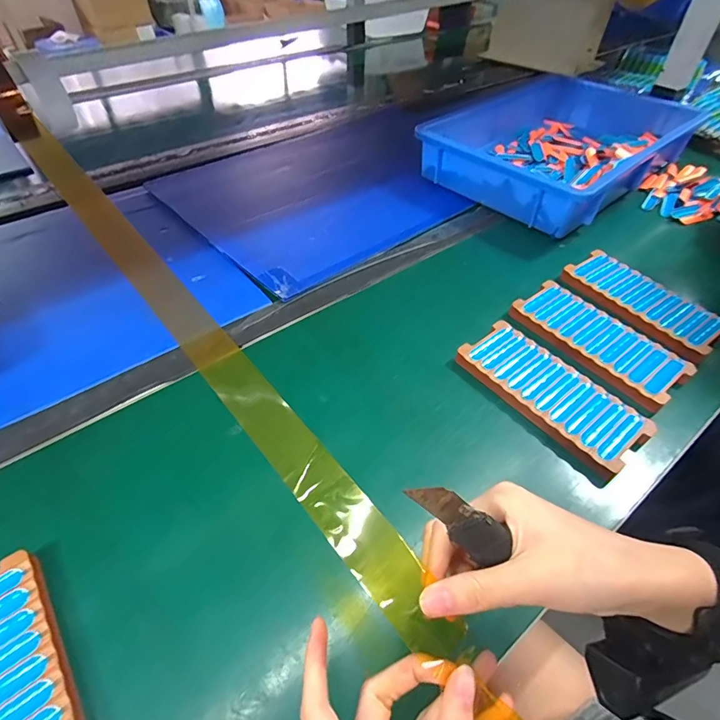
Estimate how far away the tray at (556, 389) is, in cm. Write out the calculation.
Edges: (464, 343), (622, 468)
True size ≈ 19.6 cm
Apparent size = √((622 − 464)² + (468 − 343)²) = 201 px
Focal length ≈ 430 px
Depth = focal length × true size / apparent size = 430 × 19.6 / 201 = 41.9 cm
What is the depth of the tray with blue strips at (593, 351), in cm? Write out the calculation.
Edges: (518, 299), (669, 400)
True size ≈ 19.7 cm
Apparent size = √((669 − 518)² + (400 − 299)²) = 182 px
Depth = focal length × true size / apparent size = 430 × 19.7 / 182 = 46.5 cm
